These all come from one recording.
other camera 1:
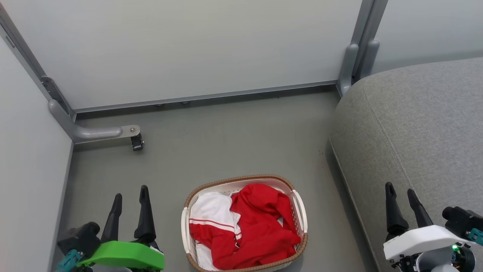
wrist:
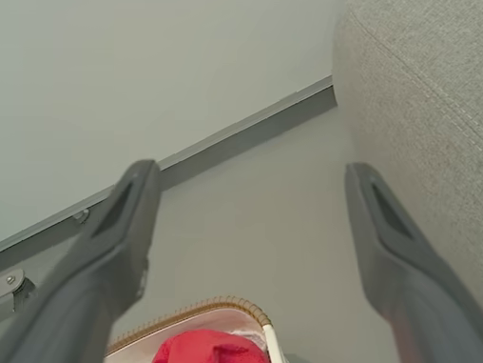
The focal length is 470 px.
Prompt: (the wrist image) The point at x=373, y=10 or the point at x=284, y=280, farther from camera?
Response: the point at x=284, y=280

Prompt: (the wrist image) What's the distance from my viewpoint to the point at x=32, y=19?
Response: 0.649 m

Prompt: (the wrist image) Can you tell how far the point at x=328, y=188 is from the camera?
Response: 0.720 m

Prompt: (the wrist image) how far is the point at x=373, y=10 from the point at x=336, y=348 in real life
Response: 0.377 m

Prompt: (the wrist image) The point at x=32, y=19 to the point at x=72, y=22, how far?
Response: 0.054 m

